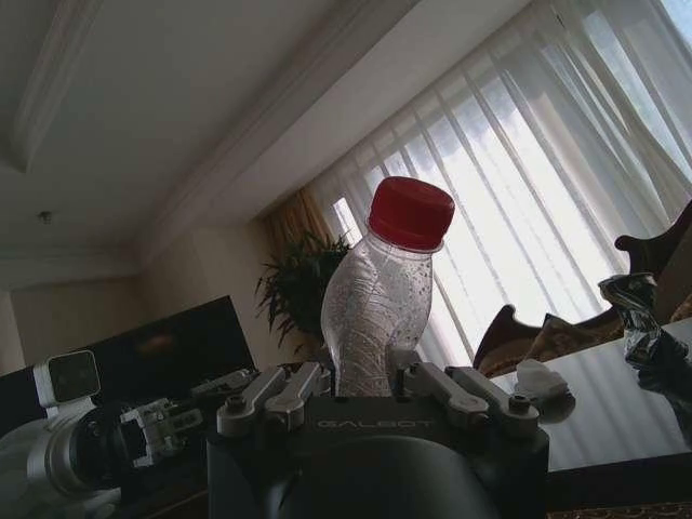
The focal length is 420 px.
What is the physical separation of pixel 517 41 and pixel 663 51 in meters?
0.671

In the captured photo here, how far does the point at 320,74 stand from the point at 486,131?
1033 millimetres

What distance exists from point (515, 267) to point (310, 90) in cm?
147.8

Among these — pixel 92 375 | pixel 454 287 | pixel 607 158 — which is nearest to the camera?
pixel 92 375

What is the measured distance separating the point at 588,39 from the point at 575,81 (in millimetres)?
201

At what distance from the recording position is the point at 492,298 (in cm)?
249.5

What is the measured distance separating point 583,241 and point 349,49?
1.526 metres

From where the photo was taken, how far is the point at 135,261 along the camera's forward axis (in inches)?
124.63

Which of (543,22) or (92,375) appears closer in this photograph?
(92,375)

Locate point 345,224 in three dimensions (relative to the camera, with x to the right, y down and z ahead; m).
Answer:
(0.030, -0.271, 3.108)

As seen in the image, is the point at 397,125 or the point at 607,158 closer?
the point at 607,158

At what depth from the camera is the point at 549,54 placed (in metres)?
2.211

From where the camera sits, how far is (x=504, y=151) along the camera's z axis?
2390 mm

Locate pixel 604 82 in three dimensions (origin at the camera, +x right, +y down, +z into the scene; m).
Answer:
(1.303, -0.884, 2.075)

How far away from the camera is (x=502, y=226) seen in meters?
2.434

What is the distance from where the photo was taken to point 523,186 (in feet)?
7.701

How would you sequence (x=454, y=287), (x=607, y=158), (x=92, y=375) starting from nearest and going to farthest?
(x=92, y=375), (x=607, y=158), (x=454, y=287)

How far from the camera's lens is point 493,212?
2.454 metres

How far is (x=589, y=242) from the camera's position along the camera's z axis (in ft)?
7.154

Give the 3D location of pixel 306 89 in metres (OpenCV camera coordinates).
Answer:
(-0.173, -0.854, 2.095)

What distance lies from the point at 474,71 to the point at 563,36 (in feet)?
1.552

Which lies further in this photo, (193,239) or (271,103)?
(193,239)

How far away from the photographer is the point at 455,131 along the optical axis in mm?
2551
